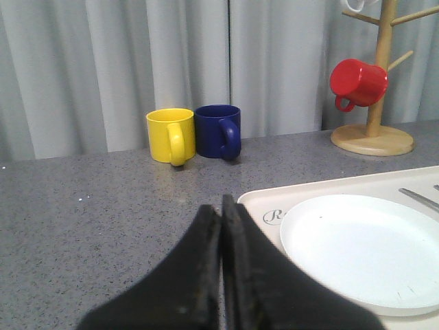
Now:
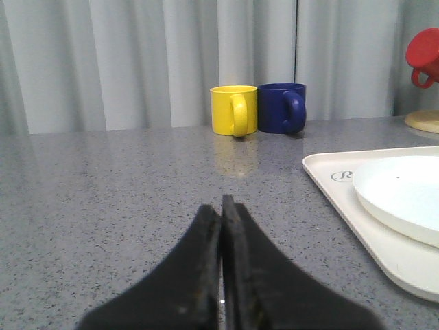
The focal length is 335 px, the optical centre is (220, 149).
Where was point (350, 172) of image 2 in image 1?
[280, 211]
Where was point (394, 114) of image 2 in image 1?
[322, 128]
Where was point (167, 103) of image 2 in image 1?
[101, 126]
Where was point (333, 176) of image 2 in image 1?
[265, 217]
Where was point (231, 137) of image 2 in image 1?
[169, 165]
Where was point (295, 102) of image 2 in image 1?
[230, 131]
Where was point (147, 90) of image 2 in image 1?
[77, 113]
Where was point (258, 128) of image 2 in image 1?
[196, 152]
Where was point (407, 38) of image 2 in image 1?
[332, 58]
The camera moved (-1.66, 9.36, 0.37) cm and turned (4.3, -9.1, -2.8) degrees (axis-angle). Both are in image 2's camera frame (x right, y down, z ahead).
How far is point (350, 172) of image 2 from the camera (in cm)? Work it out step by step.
Match in image 1: (280, 211)
Lens distortion: small
Corrected for the turn = (280, 211) rotated by (-4.3, 9.1, 2.8) degrees = (335, 245)
Shift in y = 245 − 172 = 73 px
Pixels from centre = 245 − 149 = 96 px
Depth = (focal length × move down − pixels from centre × move ahead) / shift = (335 × 9.36 − 96 × 0.37) / 73 = (3135.6 − 35.52) / 73 = 3100.08 / 73 = 42.5 cm
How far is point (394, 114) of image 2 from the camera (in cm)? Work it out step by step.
Match in image 1: (322, 128)
Lens distortion: small
Corrected for the turn = (322, 128) rotated by (-4.3, 9.1, 2.8) degrees = (384, 159)
Shift in y = 159 − 114 = 45 px
Pixels from centre = 159 − 149 = 10 px
Depth = (focal length × move down − pixels from centre × move ahead) / shift = (335 × 9.36 − 10 × 0.37) / 45 = (3135.6 − 3.7) / 45 = 3131.9 / 45 = 69.6 cm
